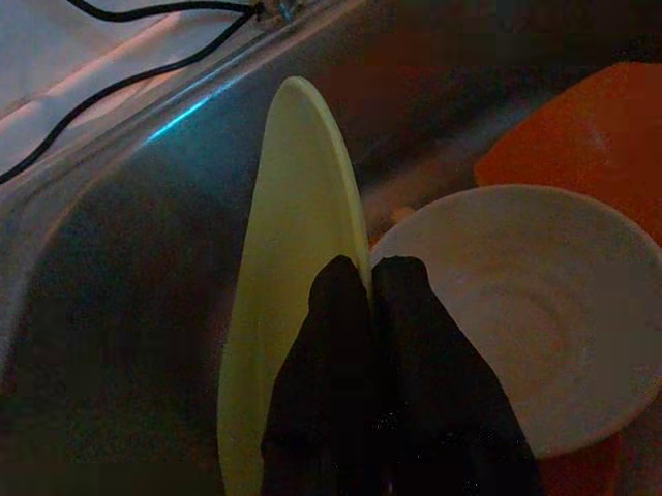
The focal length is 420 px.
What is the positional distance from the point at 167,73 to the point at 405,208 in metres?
0.228

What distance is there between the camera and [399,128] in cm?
36.2

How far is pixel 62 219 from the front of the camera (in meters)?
0.253

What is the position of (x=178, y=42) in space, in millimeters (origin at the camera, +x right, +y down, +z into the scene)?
(-125, -168, 334)

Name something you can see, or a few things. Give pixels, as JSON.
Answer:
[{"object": "yellow-green plate", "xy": [295, 207]}]

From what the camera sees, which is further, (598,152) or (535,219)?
(598,152)

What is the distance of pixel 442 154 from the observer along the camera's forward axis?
1.225ft

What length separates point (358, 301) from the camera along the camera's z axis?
0.079m

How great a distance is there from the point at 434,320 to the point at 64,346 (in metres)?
0.208

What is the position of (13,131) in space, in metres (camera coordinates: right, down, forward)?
(-0.253, -0.094, 0.328)

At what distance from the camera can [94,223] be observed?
0.263m

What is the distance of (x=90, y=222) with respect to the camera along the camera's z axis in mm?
262

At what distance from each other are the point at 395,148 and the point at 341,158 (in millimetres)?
283

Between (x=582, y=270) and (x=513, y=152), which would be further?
(x=513, y=152)

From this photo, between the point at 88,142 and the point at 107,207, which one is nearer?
the point at 107,207

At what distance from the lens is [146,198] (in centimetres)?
28.7

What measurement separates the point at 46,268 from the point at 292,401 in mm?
228

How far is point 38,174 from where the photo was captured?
0.300 meters
